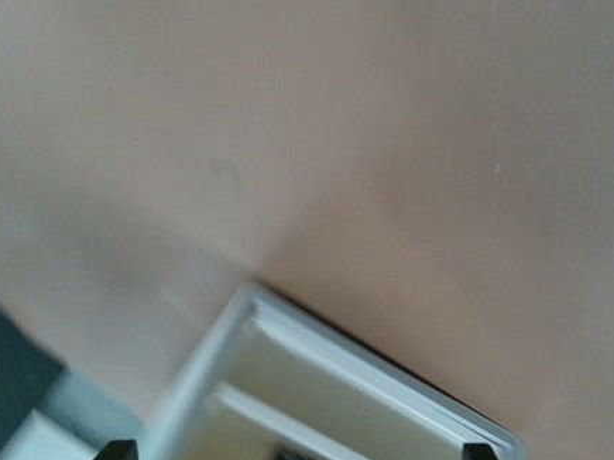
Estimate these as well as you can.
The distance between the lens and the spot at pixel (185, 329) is 0.555 metres.
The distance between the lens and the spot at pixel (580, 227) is 0.287 metres.
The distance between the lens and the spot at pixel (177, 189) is 0.401 metres.
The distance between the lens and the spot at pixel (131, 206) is 0.437 metres.
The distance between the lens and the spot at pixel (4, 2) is 0.337 metres.
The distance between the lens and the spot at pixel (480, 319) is 0.372 metres.
